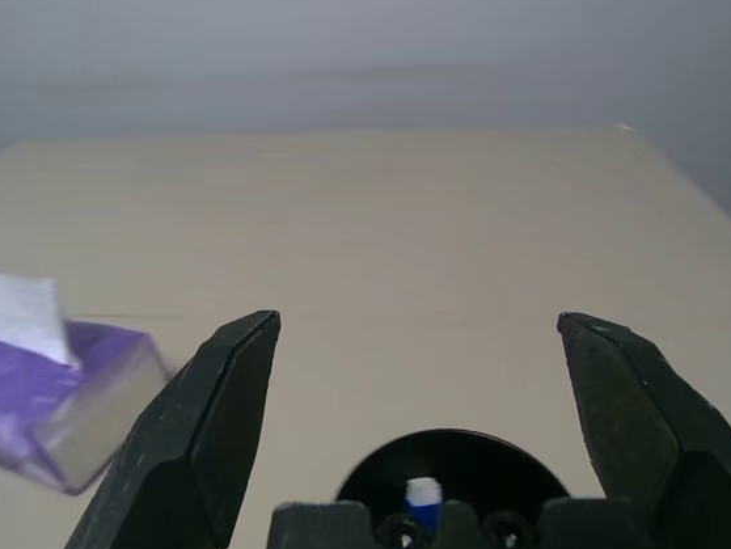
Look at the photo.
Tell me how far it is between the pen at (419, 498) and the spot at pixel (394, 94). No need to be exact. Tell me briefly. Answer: Roughly 124 cm in a straight line.
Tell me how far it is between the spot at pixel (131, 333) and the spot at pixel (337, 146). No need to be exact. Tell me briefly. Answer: Roughly 68 cm in a straight line.
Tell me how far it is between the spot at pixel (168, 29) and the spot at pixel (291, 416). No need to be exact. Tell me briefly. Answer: Roughly 123 cm in a straight line.
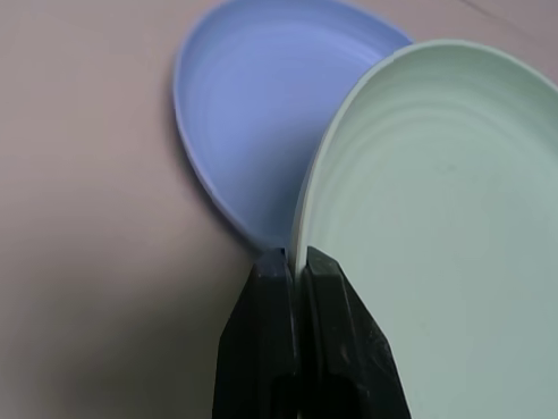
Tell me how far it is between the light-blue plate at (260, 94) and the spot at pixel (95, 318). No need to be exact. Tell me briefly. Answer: Roughly 14 cm in a straight line.
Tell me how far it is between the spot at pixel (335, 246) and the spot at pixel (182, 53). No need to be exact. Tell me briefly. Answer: Roughly 13 cm in a straight line.
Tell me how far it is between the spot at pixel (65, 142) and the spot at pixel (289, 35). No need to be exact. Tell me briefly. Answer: Roughly 15 cm in a straight line.
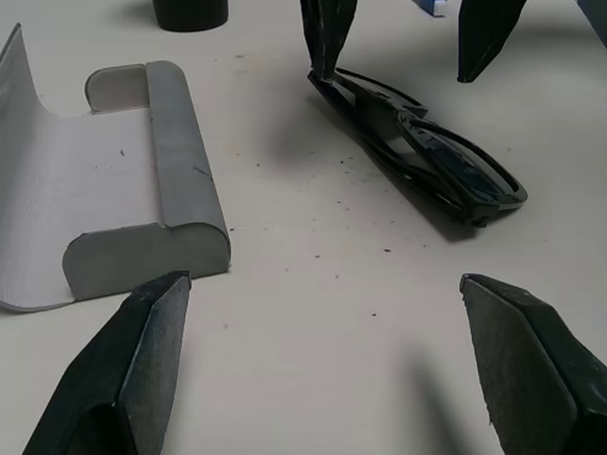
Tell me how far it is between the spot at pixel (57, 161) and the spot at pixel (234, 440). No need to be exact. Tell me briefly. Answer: Roughly 17 cm in a straight line.
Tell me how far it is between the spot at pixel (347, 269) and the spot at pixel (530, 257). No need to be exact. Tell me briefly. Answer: Roughly 7 cm in a straight line.
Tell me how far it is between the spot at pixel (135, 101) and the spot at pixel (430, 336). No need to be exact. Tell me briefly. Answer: Roughly 21 cm in a straight line.
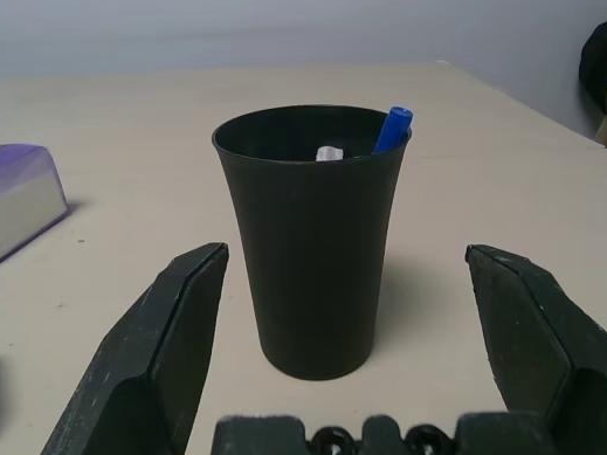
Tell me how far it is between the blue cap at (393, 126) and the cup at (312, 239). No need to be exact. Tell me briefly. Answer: Roughly 6 cm in a straight line.
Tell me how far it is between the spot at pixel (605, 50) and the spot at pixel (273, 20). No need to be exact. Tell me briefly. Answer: Roughly 95 cm in a straight line.
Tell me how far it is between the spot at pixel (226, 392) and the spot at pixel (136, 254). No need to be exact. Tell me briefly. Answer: Roughly 15 cm in a straight line.
